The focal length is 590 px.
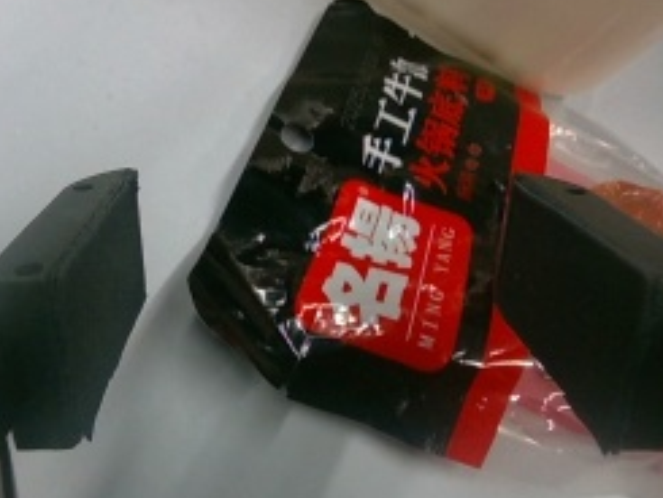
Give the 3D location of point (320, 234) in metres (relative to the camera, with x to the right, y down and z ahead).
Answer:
(-0.003, -0.003, 0.127)

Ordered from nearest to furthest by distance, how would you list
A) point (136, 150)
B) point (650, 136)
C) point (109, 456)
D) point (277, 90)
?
1. point (109, 456)
2. point (136, 150)
3. point (277, 90)
4. point (650, 136)

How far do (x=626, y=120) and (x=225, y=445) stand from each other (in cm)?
16.6

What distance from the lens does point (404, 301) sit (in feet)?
0.40

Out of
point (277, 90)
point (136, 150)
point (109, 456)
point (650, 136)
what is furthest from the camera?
point (650, 136)

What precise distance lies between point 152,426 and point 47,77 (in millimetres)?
83

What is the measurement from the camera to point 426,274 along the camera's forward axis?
12.7 centimetres

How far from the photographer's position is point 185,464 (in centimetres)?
10.4

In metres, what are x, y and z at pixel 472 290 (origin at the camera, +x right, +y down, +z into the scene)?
(0.029, 0.009, 0.127)

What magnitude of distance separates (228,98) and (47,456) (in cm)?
9.1

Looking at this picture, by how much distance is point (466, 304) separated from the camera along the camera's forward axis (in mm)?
125

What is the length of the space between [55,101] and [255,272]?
0.06m

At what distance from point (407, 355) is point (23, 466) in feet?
0.23

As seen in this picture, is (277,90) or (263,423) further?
(277,90)

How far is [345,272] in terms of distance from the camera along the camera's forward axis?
12.4 centimetres

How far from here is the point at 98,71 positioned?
5.32 inches

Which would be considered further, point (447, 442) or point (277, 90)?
point (277, 90)

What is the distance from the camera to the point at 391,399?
0.380 ft

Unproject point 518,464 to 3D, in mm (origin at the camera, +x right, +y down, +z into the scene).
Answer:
(39, 45, 127)

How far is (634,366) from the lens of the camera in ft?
0.24

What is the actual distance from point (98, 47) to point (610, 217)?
118 mm

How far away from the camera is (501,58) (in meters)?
0.17

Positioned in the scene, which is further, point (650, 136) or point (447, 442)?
point (650, 136)
